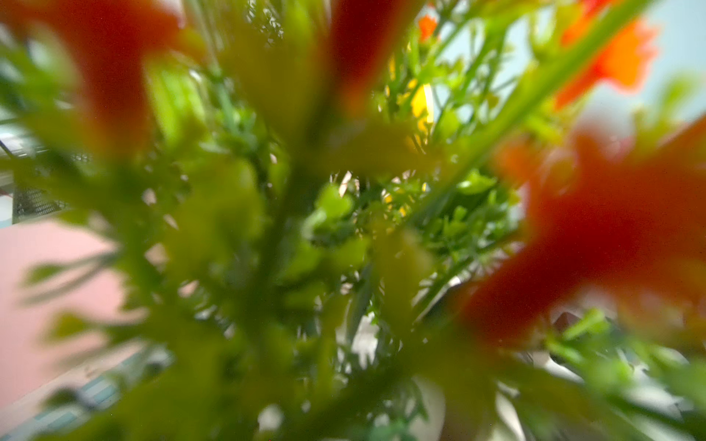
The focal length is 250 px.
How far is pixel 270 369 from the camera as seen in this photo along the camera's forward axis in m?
0.10

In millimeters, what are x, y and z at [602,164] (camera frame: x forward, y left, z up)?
(42, -42, 8)

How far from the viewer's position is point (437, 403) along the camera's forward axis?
0.07 metres

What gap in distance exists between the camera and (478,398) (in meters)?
0.07

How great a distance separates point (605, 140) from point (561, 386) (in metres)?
0.05

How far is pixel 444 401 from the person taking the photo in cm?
7.3

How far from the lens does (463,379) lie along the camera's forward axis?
69mm

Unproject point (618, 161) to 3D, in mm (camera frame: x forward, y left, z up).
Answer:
(41, -44, 8)

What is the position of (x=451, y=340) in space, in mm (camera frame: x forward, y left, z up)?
(93, -36, -45)

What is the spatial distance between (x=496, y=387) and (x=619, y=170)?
5.3 cm

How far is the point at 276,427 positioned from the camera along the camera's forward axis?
8.8 centimetres

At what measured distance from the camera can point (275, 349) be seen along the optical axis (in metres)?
0.10

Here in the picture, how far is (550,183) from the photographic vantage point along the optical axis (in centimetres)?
4.5

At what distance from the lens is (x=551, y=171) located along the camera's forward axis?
1.79 inches
